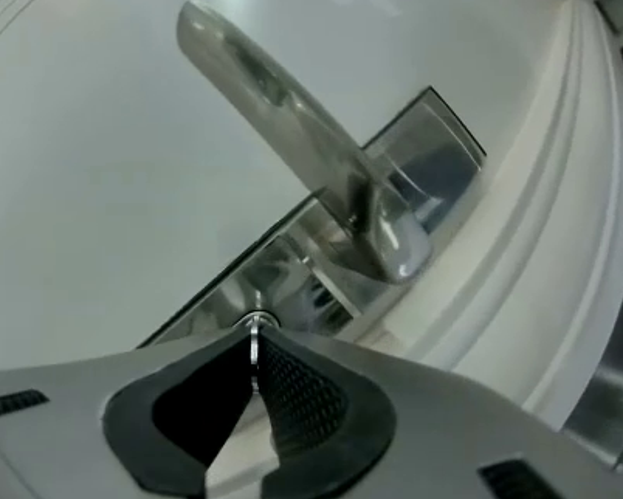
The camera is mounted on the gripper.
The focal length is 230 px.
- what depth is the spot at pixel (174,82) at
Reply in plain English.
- About 114 mm.
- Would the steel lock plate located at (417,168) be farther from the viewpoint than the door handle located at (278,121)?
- yes
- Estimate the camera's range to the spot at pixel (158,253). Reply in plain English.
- I'd estimate 119 mm.
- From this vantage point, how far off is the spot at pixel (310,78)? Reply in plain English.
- The depth is 132 mm.
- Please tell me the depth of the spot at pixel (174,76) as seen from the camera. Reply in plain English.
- It's about 114 mm away.
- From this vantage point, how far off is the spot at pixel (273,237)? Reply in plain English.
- That's 128 mm.
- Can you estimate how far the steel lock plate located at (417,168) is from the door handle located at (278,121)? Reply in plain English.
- The distance is about 109 mm.
